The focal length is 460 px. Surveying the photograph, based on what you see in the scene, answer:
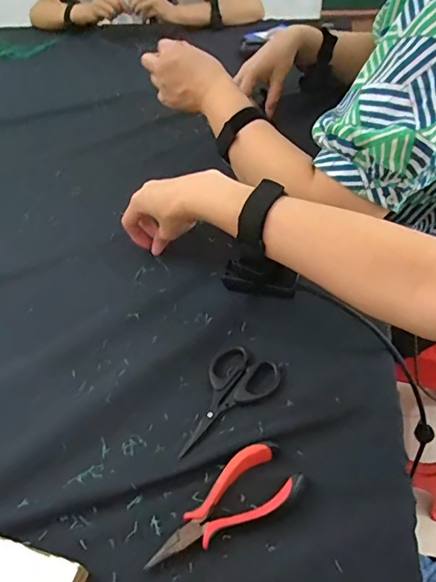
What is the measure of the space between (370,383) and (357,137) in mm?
224

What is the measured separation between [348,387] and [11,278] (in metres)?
0.38

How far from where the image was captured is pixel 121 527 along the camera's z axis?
0.32 m

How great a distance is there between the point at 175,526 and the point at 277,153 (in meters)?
0.37

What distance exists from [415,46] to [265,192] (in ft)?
0.62

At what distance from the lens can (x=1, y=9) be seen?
2.05 m

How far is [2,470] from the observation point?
35.5 cm

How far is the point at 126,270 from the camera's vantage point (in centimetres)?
51.7

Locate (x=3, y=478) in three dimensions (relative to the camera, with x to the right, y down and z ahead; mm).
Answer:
(-164, 143, 349)

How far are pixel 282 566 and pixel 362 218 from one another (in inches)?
9.70

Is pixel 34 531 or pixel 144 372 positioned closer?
pixel 34 531

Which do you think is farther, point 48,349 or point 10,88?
point 10,88

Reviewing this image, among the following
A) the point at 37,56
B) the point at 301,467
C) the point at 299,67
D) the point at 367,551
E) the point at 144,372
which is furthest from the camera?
the point at 37,56

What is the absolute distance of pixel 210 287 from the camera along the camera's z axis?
47.7 cm

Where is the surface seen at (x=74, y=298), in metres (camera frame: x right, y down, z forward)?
(-0.152, 0.008, 0.489)

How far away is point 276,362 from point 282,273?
7.9cm

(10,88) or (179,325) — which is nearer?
(179,325)

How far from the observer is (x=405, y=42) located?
42.5cm

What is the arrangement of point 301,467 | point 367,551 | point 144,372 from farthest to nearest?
point 144,372 > point 301,467 > point 367,551

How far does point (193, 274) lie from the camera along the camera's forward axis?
497 millimetres

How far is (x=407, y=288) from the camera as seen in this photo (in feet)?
1.03

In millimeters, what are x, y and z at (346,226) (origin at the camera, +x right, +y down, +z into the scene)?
(94, -48, 342)

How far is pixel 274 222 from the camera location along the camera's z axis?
0.38 m
